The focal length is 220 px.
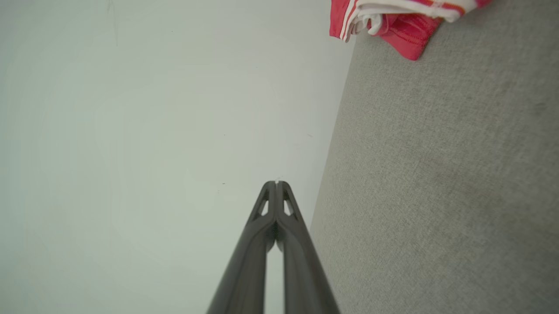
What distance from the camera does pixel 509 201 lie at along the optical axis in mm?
107

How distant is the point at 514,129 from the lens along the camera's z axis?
0.109 metres

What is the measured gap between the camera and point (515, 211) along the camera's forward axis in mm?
103

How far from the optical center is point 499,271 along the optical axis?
0.107 meters

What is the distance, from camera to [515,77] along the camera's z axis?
0.361 feet

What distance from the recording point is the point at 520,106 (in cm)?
10.6

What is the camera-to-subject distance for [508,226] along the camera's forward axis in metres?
0.106

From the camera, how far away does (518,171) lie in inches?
4.10
